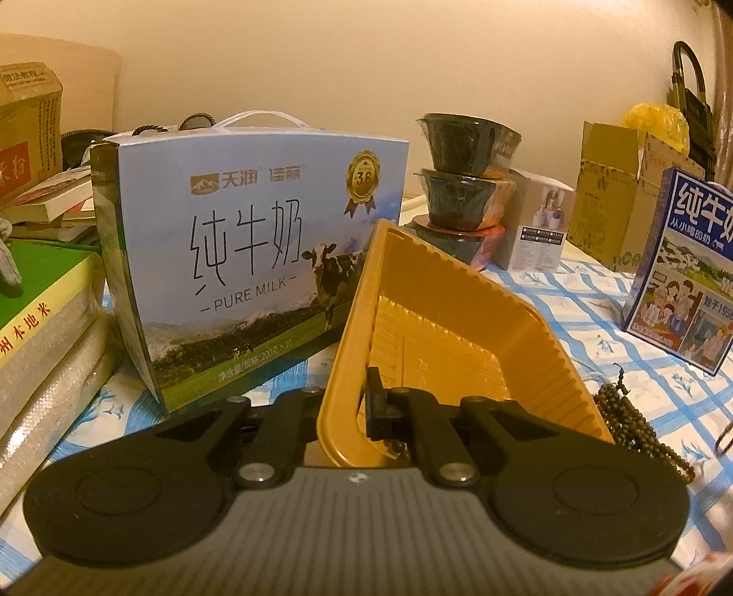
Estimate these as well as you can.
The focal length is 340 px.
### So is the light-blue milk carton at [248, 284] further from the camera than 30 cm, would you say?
No

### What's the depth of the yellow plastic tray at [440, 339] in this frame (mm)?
That's 328 mm.

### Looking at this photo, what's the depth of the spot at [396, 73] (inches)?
Maybe 37.5 in.

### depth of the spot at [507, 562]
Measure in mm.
The spot at [507, 562] sits about 33 mm away.

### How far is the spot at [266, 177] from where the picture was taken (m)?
Around 0.209 m.

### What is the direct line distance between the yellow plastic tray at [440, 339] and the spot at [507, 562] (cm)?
~30.2 cm

